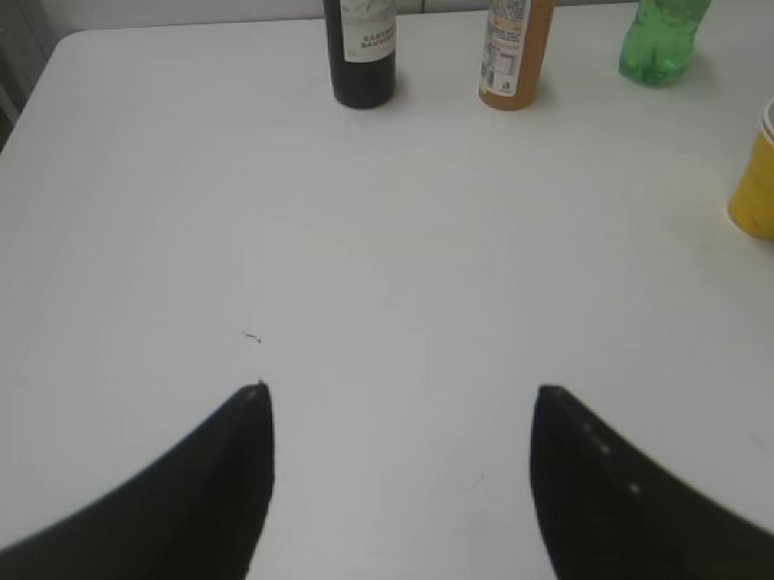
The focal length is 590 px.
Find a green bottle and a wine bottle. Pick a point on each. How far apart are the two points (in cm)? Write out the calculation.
Green bottle: at (659, 36), depth ≈ 52.7 cm
Wine bottle: at (364, 54), depth ≈ 50.5 cm
Gap in the image plane ≈ 26.0 cm
Depth gap = 52.7 - 50.5 = 2.2 cm
Distance = √(gap in the image plane² + depth gap²) = √(26.0² + 2.2²) = 26.1 cm
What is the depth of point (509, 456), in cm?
33.8
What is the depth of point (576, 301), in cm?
40.6
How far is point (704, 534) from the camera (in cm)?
7.0
